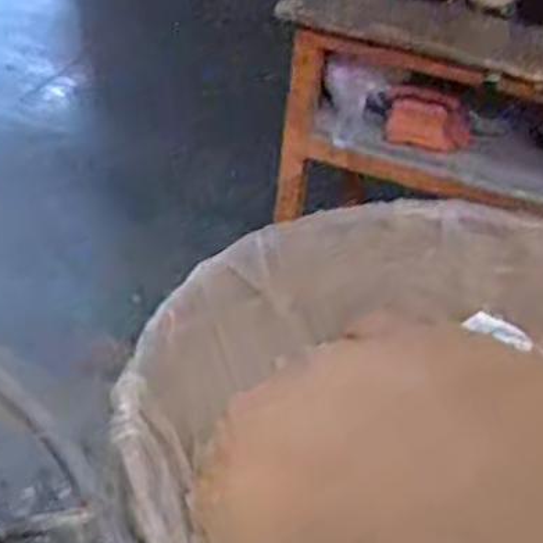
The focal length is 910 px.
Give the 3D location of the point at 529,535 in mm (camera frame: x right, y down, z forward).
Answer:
(316, 322, 1134)

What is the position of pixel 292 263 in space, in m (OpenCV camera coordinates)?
(0.026, -0.011, 1.140)

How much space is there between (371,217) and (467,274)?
0.14 metres

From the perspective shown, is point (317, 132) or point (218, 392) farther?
point (317, 132)

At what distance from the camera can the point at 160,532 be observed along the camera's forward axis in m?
0.70

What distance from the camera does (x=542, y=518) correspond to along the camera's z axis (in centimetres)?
112.3

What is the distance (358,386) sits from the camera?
120.7 centimetres

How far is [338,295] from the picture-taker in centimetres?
116.9

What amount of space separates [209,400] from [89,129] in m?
2.06

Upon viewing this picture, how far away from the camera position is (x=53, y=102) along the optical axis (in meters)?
2.86

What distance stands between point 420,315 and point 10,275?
4.989 feet

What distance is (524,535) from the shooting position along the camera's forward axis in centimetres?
113.7

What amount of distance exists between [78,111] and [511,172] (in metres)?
1.99

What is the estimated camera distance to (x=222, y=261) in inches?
38.81

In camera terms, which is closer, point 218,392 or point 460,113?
point 218,392

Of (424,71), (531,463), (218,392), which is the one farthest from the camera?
(424,71)

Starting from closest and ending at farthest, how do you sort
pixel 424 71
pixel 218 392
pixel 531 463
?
pixel 218 392 → pixel 531 463 → pixel 424 71

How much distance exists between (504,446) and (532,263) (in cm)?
23.4

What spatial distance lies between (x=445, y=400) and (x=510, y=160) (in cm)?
32.0

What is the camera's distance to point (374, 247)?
1.15 metres

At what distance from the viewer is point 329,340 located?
3.888 ft

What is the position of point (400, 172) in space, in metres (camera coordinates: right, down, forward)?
(0.183, -0.140, 1.286)

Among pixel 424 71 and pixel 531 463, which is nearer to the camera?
pixel 531 463
